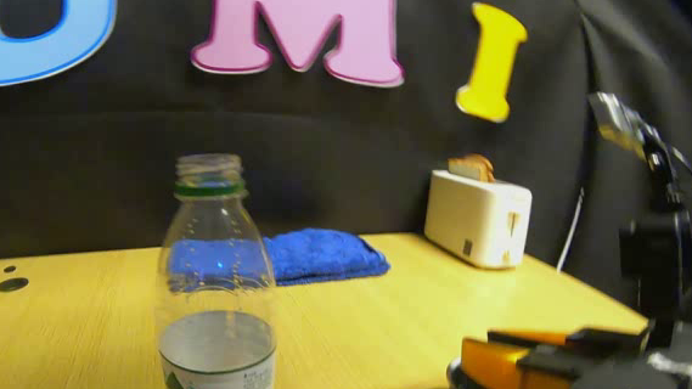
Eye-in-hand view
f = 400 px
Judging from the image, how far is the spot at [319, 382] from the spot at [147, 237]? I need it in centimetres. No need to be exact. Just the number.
38

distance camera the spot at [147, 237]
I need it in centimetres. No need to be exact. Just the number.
52

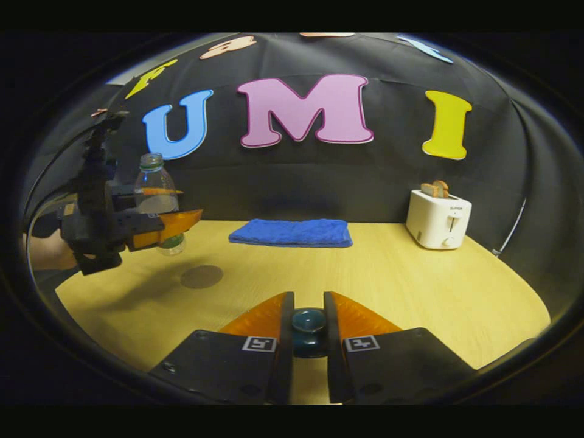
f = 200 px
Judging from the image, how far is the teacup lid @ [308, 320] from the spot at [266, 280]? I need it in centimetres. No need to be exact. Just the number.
30

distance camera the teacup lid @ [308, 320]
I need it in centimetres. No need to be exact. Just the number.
10

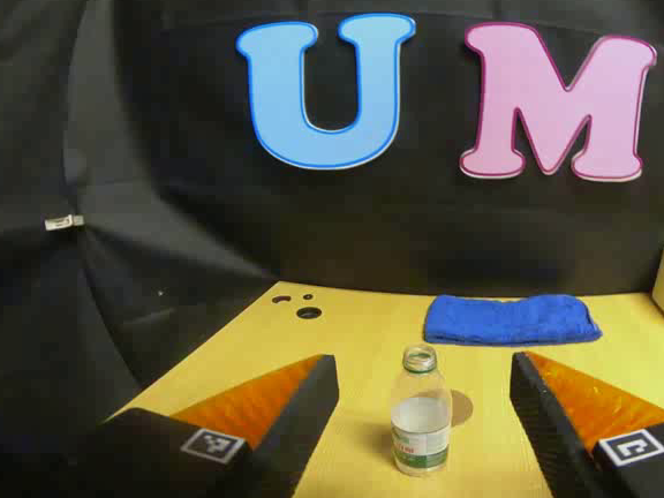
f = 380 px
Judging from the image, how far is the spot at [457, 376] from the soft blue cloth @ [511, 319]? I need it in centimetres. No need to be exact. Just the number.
18

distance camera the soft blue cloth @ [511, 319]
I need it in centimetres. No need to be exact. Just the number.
60

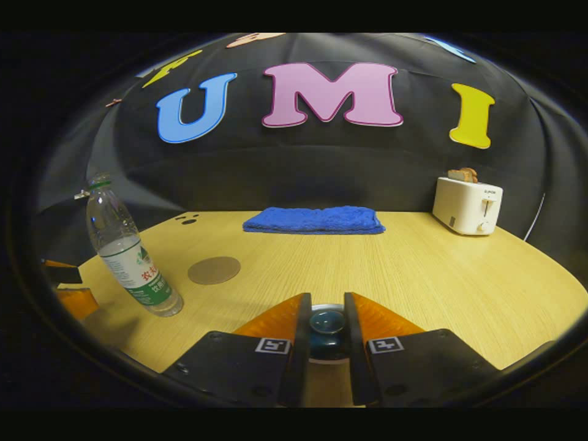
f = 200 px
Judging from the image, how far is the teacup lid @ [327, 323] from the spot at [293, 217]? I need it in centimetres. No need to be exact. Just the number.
46

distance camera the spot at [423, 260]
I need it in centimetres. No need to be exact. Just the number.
30

